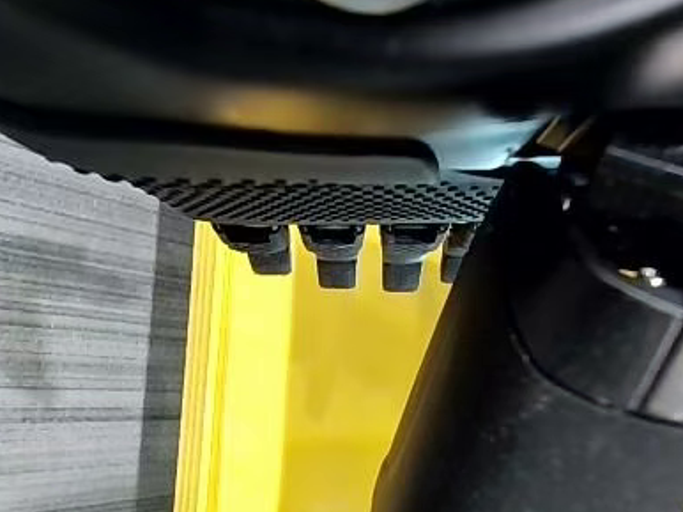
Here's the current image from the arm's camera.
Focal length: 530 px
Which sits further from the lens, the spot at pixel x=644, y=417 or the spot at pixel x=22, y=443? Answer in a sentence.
For the spot at pixel x=22, y=443 versus the spot at pixel x=644, y=417, the deeper object is the spot at pixel x=22, y=443.
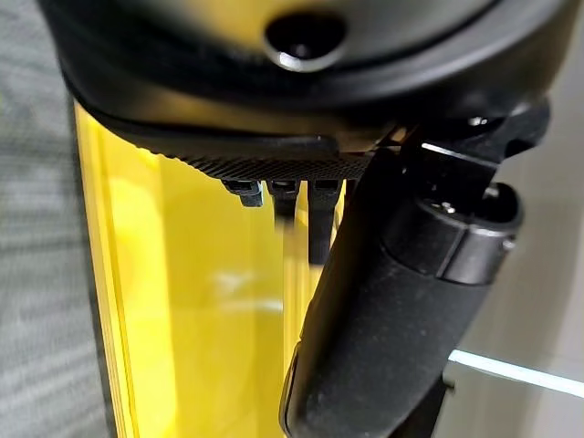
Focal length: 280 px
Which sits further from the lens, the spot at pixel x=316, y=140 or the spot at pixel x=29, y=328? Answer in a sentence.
For the spot at pixel x=29, y=328 versus the spot at pixel x=316, y=140, the deeper object is the spot at pixel x=29, y=328.
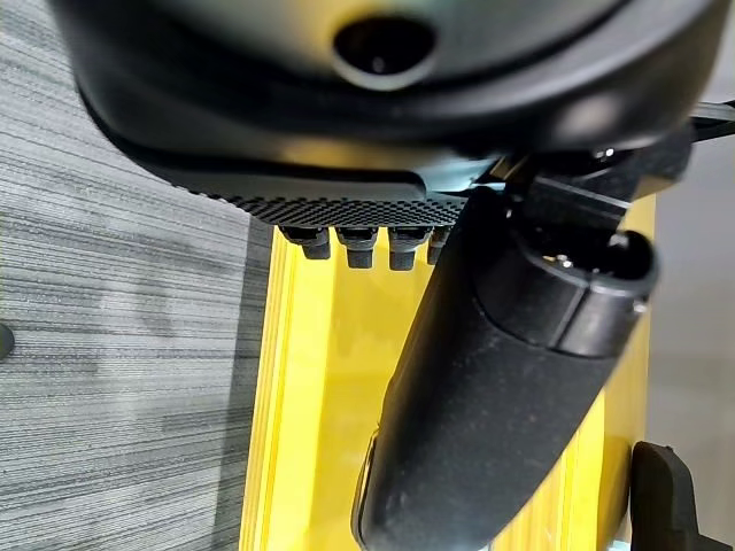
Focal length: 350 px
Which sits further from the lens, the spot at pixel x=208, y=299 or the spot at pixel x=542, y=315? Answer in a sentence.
For the spot at pixel x=542, y=315 versus the spot at pixel x=208, y=299, the deeper object is the spot at pixel x=208, y=299.
